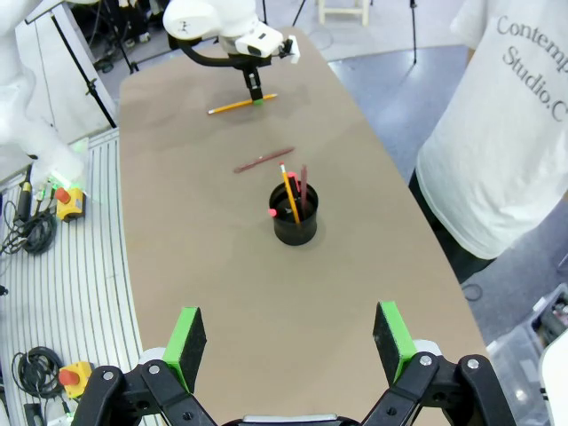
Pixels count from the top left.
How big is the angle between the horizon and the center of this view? ~63°.
